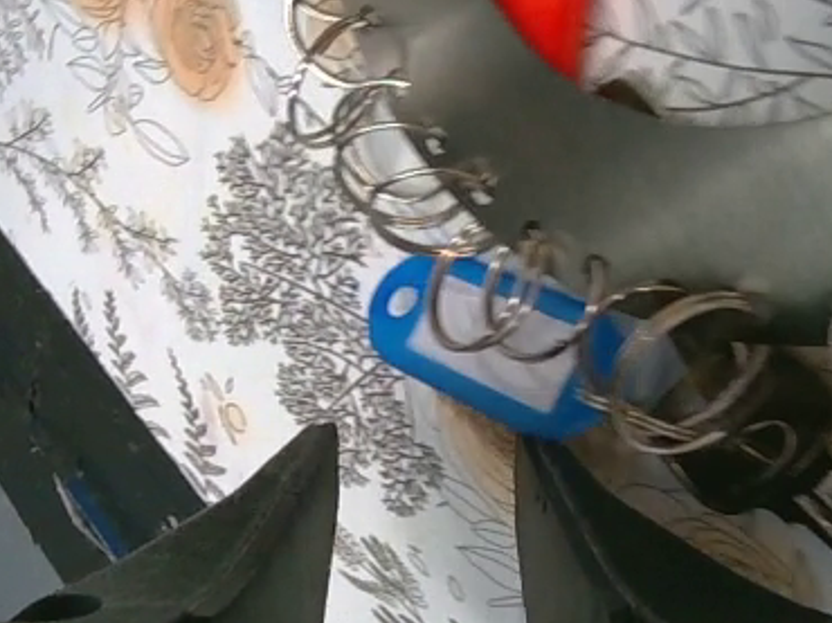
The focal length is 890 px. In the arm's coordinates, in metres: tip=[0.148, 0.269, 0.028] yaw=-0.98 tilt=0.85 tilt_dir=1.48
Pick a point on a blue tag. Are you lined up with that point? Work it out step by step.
Blue tag: pixel (534, 399)
Spot straight below the gripper: (485, 410)
Offset right in the image: about 0.020 m
Offset up in the image: about 0.014 m
Image right, in the arm's axes = (cos(yaw), sin(yaw)) = (cos(-0.98), sin(-0.98)) = (0.557, -0.830)
Image up, in the arm's axes = (-sin(yaw), cos(yaw)) = (0.830, 0.557)
Move = offset right * image right + offset up * image up = 0.020 * (0.557, -0.830) + 0.014 * (0.830, 0.557) = (0.023, -0.009) m
Goal = tip + move = (0.148, 0.269) + (0.023, -0.009) = (0.171, 0.260) m
Distance to move = sqrt(0.023^2 + (-0.009)^2) = 0.025 m
Lined up (within 0.02 m)? 0.025 >= 0.02, so no
